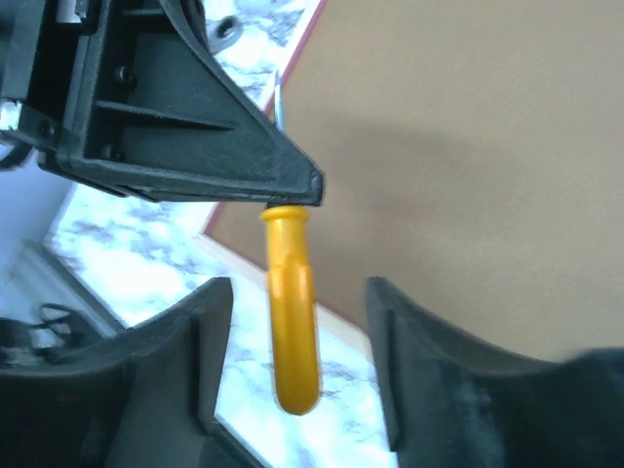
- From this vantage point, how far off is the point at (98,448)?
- 6.0 centimetres
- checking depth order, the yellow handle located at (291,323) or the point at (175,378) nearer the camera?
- The point at (175,378)
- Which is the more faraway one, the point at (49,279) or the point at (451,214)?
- The point at (49,279)
